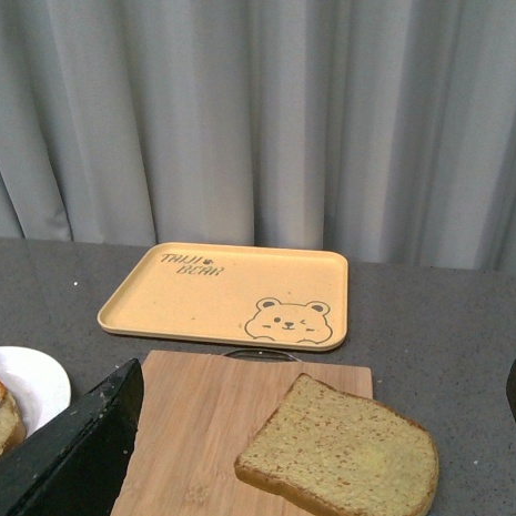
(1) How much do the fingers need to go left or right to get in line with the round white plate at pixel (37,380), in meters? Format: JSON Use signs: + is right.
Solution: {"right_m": -0.254}
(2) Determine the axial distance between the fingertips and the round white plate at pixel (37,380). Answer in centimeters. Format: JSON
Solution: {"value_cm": 25.1}
